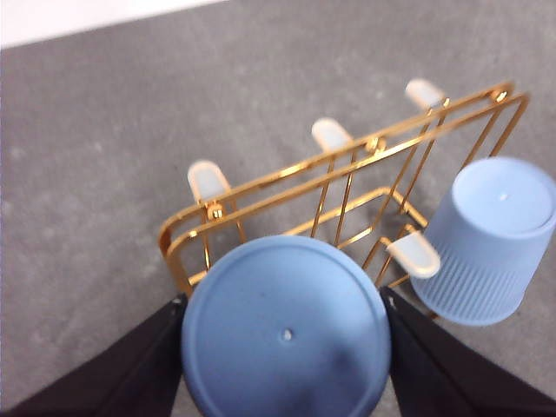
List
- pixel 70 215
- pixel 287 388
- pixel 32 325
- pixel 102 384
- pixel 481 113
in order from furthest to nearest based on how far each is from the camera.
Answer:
pixel 70 215, pixel 32 325, pixel 481 113, pixel 287 388, pixel 102 384

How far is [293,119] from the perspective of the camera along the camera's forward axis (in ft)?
1.51

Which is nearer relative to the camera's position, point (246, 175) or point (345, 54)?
point (246, 175)

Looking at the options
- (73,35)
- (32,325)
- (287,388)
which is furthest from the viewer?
(73,35)

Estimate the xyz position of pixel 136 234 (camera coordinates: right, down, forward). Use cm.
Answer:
(-13.7, 2.3, 36.8)

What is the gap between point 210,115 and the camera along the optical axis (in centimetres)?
45.8

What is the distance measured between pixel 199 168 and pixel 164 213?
16.8 centimetres

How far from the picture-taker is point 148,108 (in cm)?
46.1

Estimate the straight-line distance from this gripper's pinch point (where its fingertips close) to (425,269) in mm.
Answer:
102

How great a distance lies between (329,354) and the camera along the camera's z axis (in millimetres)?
106

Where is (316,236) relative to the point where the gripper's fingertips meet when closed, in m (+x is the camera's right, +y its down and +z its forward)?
(0.030, -0.003, 0.252)

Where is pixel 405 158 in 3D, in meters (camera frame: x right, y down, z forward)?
(0.133, -0.056, 0.436)

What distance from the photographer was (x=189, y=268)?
0.35 metres

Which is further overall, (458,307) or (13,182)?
(13,182)

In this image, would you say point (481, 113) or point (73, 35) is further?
point (73, 35)

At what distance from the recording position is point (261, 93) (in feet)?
1.59

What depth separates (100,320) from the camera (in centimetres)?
32.2

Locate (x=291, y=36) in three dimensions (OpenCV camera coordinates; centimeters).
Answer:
(1.0, -24.1, 55.3)

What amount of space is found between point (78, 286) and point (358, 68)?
1.358 feet

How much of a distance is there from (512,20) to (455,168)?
0.34 metres

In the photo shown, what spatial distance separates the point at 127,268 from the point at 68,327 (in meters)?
0.06

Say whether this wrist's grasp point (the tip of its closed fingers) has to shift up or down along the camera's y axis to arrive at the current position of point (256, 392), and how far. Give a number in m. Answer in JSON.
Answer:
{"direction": "down", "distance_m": 0.017}

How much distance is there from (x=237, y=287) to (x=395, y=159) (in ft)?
1.19

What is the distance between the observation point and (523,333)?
0.33m

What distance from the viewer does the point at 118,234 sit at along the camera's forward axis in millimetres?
367

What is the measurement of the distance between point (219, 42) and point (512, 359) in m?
0.49

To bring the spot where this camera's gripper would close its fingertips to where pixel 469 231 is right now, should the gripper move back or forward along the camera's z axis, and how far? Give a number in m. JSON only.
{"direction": "forward", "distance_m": 0.103}
